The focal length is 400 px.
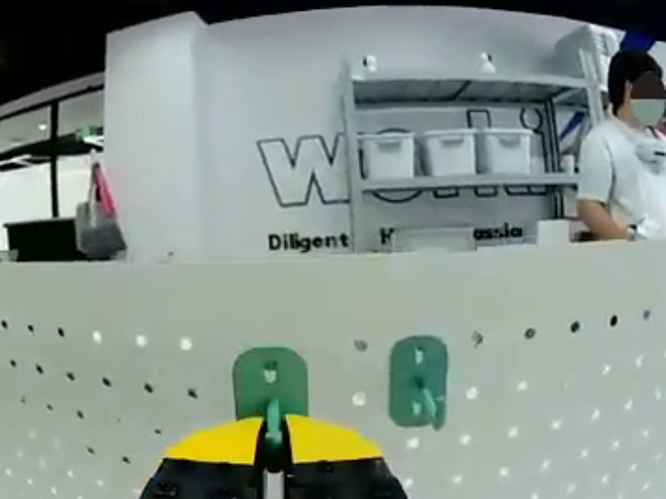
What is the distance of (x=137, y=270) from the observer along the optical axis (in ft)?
0.54

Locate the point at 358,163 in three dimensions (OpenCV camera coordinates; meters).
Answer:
(0.131, -0.426, 1.940)

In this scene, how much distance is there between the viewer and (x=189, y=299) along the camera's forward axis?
165mm

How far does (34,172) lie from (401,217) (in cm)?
348.6

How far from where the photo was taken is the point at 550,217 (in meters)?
2.51

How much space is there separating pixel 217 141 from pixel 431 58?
160.1 centimetres

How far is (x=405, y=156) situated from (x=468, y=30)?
1.32 metres

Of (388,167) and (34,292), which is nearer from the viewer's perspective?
(34,292)

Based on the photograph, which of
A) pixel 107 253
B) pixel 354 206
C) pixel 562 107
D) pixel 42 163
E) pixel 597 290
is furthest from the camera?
pixel 42 163

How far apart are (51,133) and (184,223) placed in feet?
7.08

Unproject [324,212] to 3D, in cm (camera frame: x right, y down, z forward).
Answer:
(-5.4, -24.5, 259.8)

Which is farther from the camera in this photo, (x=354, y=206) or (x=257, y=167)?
(x=257, y=167)

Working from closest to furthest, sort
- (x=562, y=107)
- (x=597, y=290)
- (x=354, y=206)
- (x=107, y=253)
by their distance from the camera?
(x=597, y=290)
(x=354, y=206)
(x=107, y=253)
(x=562, y=107)

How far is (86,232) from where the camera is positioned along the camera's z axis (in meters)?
2.21

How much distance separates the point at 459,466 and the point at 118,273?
191 mm

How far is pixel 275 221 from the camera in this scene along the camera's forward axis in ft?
8.55

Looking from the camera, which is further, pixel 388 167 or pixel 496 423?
pixel 388 167

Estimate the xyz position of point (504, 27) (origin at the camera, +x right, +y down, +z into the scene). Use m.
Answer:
(1.351, -1.626, 2.434)

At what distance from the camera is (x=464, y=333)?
6.36 inches

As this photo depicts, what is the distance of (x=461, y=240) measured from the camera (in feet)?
6.98

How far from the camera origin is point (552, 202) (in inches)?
98.64

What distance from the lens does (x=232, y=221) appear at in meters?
2.61

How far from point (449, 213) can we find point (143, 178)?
2022mm
